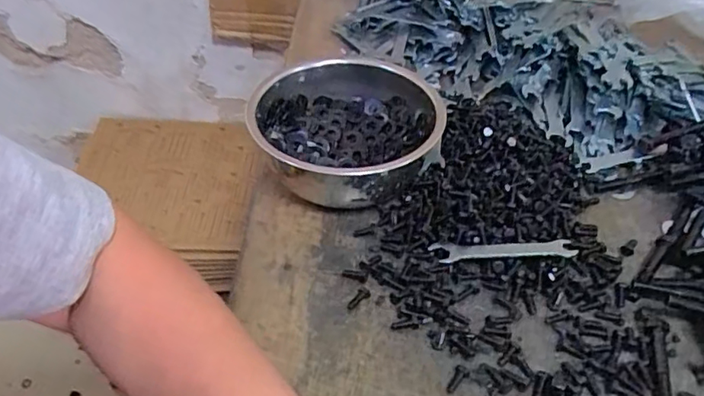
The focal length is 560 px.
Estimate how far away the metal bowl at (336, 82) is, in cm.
51.5
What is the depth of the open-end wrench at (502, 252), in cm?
44.2
